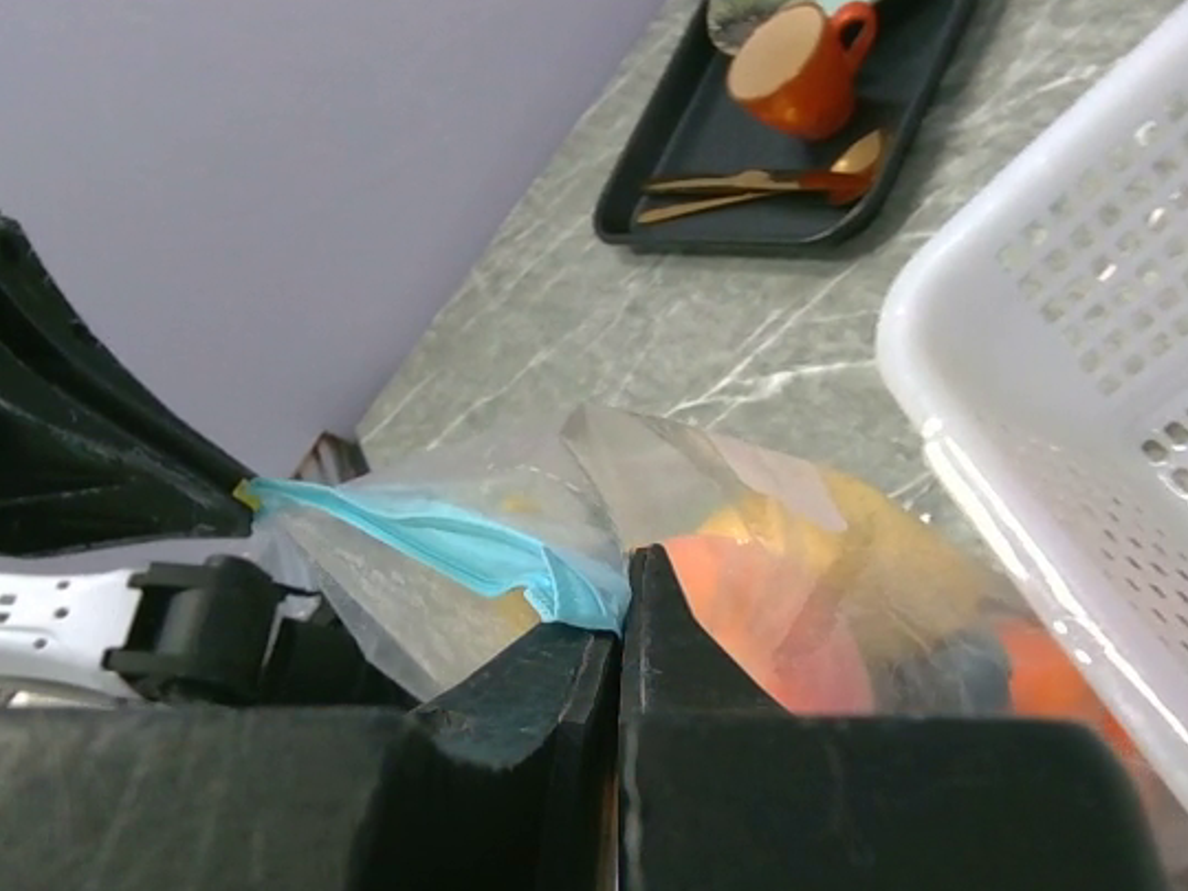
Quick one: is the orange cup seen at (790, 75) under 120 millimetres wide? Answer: Yes
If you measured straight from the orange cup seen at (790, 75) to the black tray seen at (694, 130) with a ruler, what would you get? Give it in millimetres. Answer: 158 millimetres
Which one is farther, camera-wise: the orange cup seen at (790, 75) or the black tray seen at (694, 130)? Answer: The black tray
